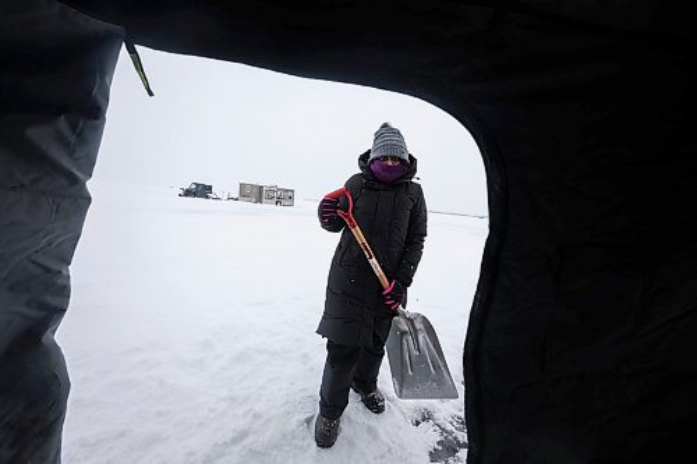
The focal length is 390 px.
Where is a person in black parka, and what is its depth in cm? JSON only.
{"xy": [357, 279], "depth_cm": 185.9}
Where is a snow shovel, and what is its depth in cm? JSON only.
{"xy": [406, 337], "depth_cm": 236.2}
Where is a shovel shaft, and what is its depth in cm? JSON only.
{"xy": [358, 234], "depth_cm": 187.1}
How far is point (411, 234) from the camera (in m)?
1.992
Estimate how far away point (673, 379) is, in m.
0.934
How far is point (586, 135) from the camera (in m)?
0.876
